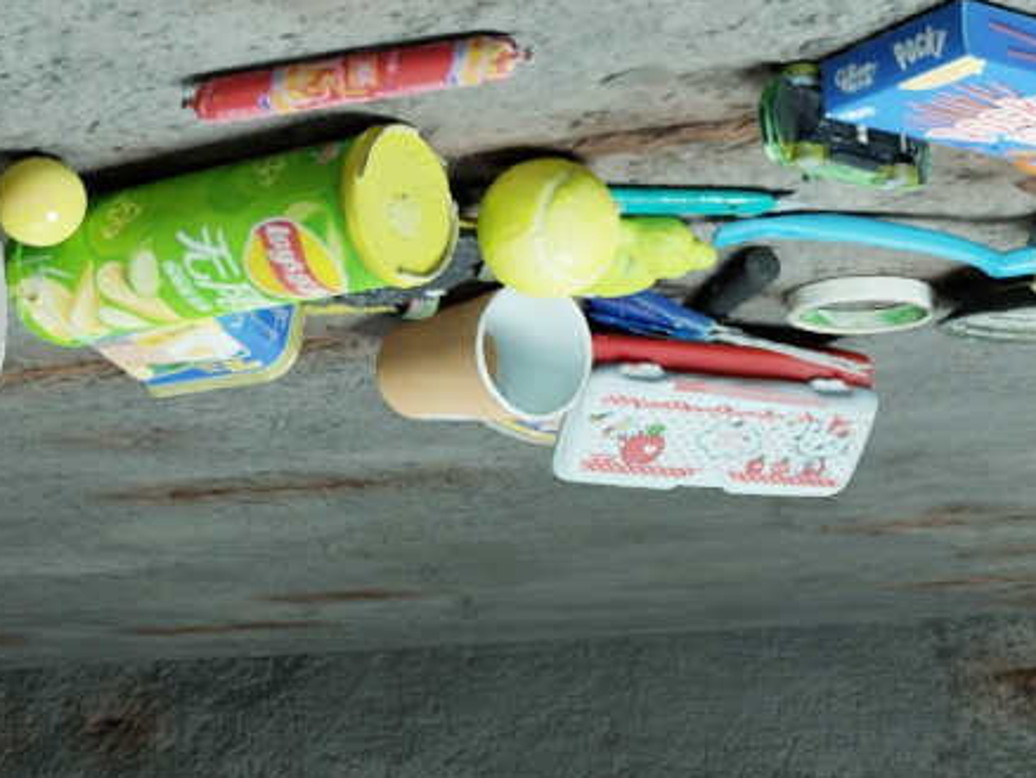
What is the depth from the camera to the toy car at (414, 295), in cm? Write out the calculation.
Opposite edges: (312, 316), (473, 226)
Physical size across the view: about 9.1 cm
Size in pixels = sqrt((473 - 312)^2 + (316 - 226)^2) = 184 px
Focal length: about 2170 px
Distance = focal length * physical size / size in pixels = 2170 * 9.1 / 184 = 107.3 cm
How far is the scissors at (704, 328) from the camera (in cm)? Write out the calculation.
Opposite edges: (583, 303), (865, 360)
Physical size across the view: about 16.3 cm
Size in pixels = sqrt((865 - 583)^2 + (360 - 303)^2) = 288 px
Distance = focal length * physical size / size in pixels = 2170 * 16.3 / 288 = 122.8 cm
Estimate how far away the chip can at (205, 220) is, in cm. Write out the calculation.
Opposite edges: (7, 283), (452, 194)
Physical size across the view: about 20.7 cm
Size in pixels = sqrt((452 - 7)^2 + (283 - 194)^2) = 454 px
Distance = focal length * physical size / size in pixels = 2170 * 20.7 / 454 = 98.9 cm
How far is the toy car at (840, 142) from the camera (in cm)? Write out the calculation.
Opposite edges: (767, 79), (919, 188)
Physical size across the view: about 7.8 cm
Size in pixels = sqrt((919 - 767)^2 + (188 - 79)^2) = 187 px
Distance = focal length * physical size / size in pixels = 2170 * 7.8 / 187 = 90.5 cm
